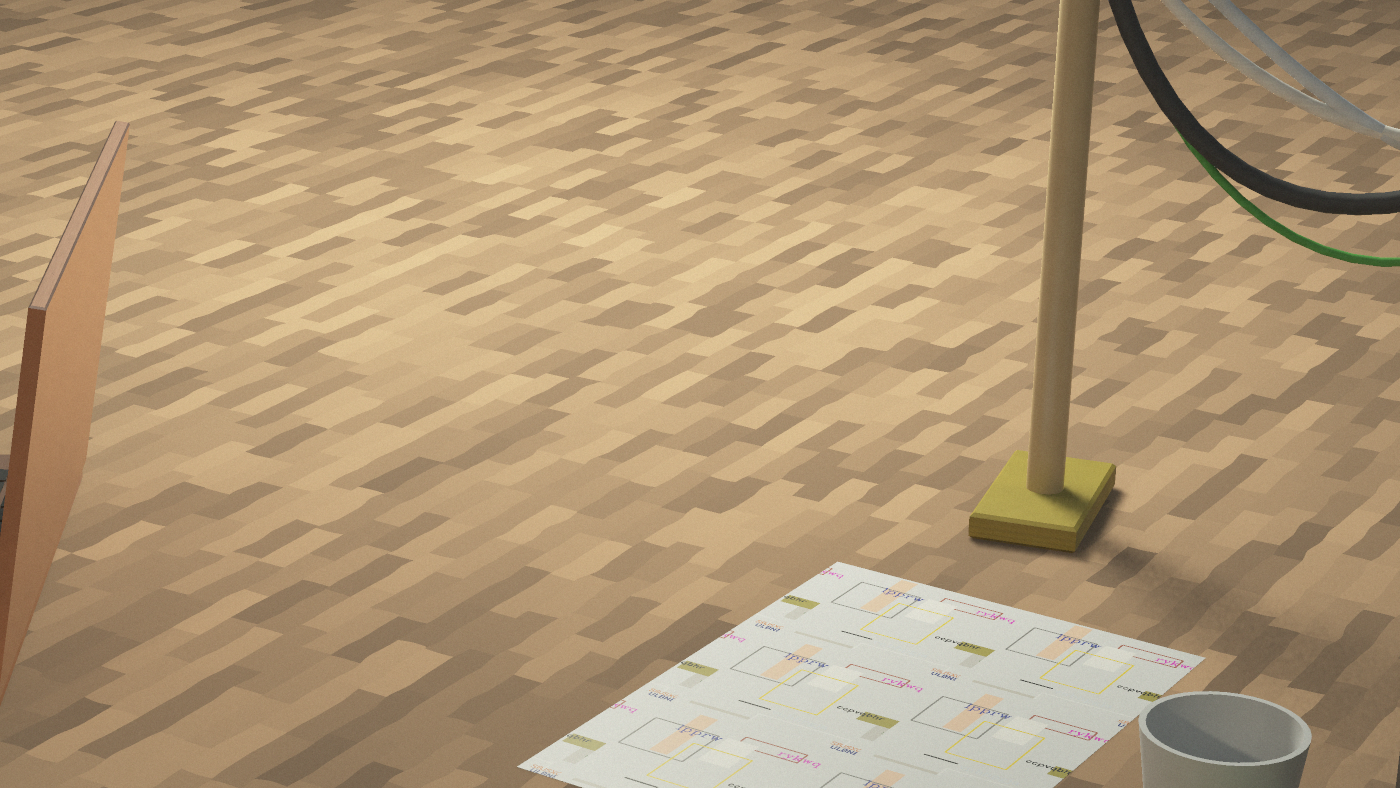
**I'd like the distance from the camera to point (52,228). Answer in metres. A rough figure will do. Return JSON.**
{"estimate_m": 2.2}

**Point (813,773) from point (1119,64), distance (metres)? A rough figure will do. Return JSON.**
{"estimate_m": 1.4}

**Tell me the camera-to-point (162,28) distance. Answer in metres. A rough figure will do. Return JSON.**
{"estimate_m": 2.8}

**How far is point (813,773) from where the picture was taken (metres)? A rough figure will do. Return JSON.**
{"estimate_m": 1.5}

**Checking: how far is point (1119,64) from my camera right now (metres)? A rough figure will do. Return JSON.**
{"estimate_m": 2.8}

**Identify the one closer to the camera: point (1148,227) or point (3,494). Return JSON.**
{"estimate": "point (3,494)"}

